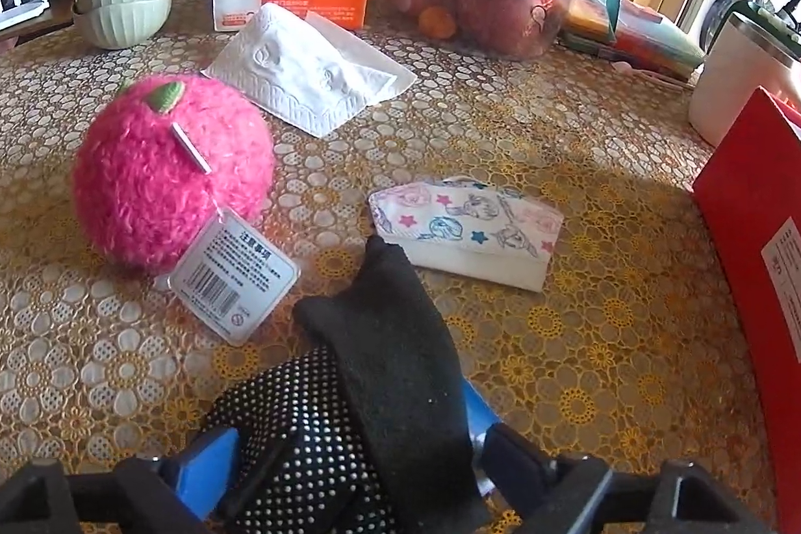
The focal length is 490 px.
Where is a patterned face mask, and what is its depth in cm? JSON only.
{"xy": [466, 230], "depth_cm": 24.7}
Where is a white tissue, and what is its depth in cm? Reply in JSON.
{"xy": [310, 65], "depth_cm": 30.4}
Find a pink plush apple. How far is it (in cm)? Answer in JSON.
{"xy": [167, 168], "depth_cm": 16.9}
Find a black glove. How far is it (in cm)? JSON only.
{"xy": [394, 369], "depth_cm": 16.4}
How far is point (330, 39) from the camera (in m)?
0.33
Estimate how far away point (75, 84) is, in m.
0.30
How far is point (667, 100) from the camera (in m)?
0.40
